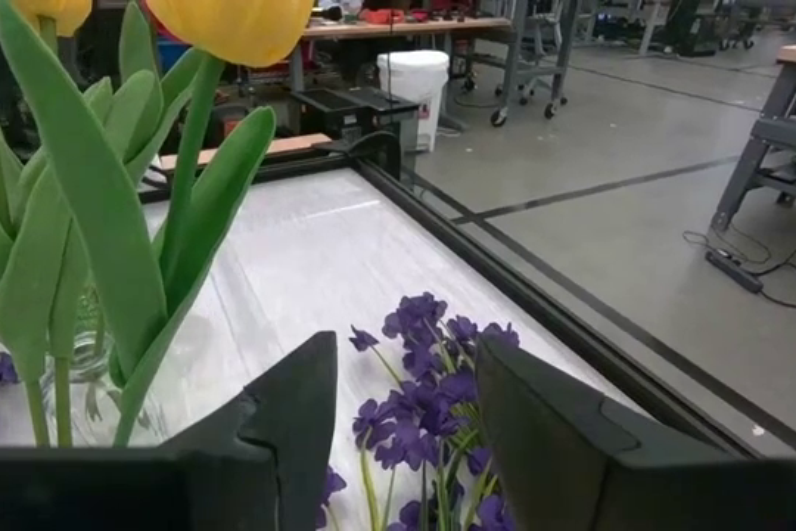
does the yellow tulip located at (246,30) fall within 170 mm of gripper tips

yes

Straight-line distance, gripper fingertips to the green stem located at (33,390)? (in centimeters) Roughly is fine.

~14 cm

